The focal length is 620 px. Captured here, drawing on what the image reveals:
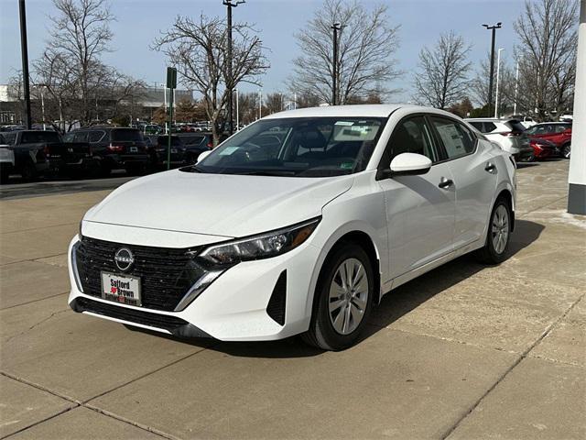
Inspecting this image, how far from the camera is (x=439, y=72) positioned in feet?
126

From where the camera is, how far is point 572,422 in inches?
124

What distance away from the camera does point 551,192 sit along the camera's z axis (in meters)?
12.7

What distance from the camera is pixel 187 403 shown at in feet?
11.2

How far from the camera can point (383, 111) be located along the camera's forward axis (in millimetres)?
5047

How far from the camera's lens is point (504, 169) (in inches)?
256

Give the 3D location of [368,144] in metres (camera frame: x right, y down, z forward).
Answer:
(0.57, -0.57, 4.65)

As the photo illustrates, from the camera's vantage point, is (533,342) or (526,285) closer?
(533,342)

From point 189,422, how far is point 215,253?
3.05ft

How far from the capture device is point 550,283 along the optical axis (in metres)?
5.71

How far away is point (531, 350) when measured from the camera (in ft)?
13.4

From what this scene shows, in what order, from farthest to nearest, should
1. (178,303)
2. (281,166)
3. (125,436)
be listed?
(281,166) > (178,303) > (125,436)

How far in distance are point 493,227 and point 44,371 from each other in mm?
4375

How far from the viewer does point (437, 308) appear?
16.4 feet

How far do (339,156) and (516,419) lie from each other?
2242 mm

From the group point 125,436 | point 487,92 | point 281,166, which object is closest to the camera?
point 125,436

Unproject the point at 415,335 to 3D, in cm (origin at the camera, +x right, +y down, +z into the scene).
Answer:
(87, 81, 440)

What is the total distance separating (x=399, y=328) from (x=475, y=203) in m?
1.80

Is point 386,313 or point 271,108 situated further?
point 271,108

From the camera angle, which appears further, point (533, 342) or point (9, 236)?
point (9, 236)

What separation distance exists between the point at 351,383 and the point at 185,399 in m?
0.95

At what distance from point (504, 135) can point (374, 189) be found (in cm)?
1660

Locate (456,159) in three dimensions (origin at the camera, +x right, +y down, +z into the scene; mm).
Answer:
(1471, -540, 5594)
